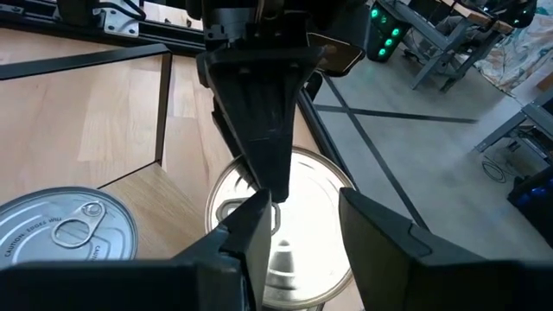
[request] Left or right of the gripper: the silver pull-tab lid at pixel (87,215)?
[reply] Should be left.
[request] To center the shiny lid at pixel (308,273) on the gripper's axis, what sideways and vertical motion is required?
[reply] In gripper coordinates, pointing the fingers straight at the shiny lid at pixel (308,273) calls for a shift of 6 mm right and 50 mm down.
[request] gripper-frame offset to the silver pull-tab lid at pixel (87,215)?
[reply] It's 135 mm left, 48 mm down and 63 mm forward.
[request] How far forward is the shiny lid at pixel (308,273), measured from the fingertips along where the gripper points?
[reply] About 15 mm along the axis.
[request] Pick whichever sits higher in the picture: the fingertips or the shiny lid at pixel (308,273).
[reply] The fingertips are higher in the picture.
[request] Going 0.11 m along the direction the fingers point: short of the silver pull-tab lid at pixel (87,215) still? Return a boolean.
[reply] False
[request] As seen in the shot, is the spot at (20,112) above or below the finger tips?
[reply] In the shot, the spot at (20,112) is above the finger tips.
